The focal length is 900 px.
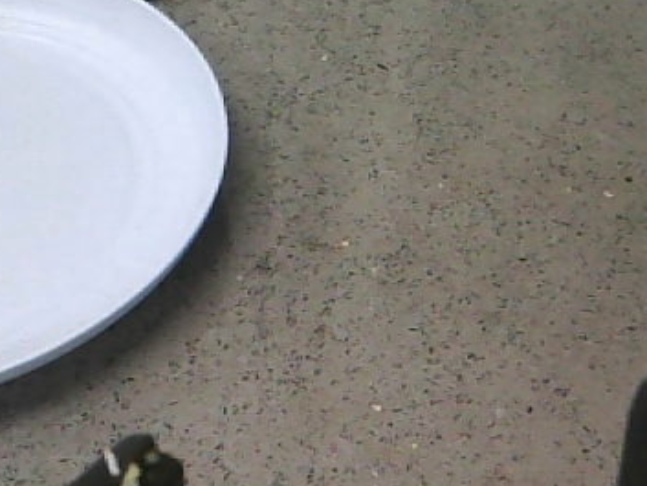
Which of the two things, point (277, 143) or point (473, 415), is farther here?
point (277, 143)

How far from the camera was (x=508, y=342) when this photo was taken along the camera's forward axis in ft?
1.100

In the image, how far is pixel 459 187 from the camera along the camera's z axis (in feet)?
1.258

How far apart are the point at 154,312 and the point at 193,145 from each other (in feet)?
0.230

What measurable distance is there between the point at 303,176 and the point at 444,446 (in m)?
0.133

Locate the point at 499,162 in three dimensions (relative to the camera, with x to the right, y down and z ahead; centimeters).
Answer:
(7.8, -3.6, 39.5)

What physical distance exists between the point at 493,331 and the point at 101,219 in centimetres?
15.8

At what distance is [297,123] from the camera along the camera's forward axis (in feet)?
1.319

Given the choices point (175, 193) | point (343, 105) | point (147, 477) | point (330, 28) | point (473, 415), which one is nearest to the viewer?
point (147, 477)

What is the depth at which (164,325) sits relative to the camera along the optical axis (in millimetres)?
332

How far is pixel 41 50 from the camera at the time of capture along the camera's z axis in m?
0.408

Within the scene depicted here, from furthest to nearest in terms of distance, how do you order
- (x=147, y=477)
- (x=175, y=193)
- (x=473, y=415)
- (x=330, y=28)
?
(x=330, y=28) → (x=175, y=193) → (x=473, y=415) → (x=147, y=477)

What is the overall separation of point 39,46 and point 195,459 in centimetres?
20.8

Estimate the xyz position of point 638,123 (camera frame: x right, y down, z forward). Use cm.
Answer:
(14.8, -5.6, 41.7)

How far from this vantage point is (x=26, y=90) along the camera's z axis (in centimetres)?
40.0

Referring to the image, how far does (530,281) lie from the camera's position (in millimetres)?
354

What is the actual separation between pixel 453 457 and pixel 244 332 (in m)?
0.087

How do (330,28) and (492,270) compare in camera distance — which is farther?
(330,28)

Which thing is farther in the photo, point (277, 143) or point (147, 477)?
point (277, 143)

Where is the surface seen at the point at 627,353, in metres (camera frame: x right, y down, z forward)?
(0.115, 0.042, 0.335)

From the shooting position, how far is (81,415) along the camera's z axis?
307mm

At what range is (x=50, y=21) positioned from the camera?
0.409 meters

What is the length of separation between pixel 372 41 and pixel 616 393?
0.210m
